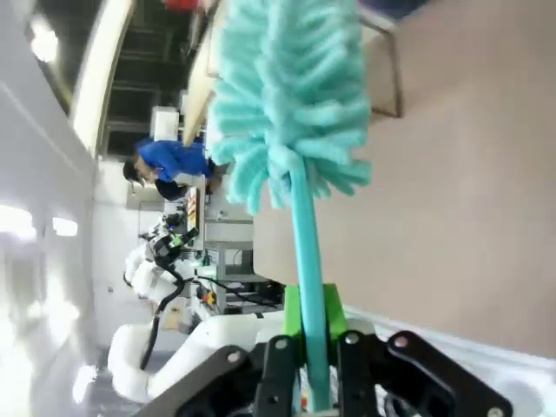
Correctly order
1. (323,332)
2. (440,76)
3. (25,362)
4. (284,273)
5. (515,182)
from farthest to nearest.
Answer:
(25,362) → (284,273) → (440,76) → (515,182) → (323,332)

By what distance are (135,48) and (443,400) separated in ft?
20.19

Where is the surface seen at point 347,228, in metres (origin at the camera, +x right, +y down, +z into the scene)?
(0.165, 0.027, 0.672)

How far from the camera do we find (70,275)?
3.68 m

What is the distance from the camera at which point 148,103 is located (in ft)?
16.54

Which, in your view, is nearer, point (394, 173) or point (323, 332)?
point (323, 332)

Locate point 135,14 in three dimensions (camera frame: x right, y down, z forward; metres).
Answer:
(-2.521, -3.745, 4.642)

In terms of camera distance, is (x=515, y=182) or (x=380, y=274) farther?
(x=380, y=274)

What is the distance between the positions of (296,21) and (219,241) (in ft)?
7.37

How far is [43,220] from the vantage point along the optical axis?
2.98 metres

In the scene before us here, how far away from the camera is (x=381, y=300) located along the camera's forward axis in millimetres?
550

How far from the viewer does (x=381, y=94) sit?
0.57 meters

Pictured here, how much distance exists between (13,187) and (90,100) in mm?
2680

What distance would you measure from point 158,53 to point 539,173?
19.654ft

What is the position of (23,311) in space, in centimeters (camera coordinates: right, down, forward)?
(-235.5, 90.4, 224.3)

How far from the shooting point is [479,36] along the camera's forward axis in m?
0.34

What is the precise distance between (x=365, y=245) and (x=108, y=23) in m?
5.88

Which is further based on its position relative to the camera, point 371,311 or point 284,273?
point 284,273

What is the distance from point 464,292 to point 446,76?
330mm

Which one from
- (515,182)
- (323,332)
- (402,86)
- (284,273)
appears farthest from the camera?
(284,273)

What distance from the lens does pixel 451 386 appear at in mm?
72

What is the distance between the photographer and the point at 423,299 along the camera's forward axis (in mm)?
452

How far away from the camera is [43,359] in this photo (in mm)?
2447
